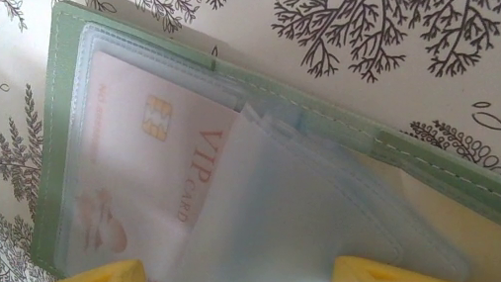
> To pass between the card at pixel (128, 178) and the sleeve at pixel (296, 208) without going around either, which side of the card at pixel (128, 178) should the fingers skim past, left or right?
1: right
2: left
1
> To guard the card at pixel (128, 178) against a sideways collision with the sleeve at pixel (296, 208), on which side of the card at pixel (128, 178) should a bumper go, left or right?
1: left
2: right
2
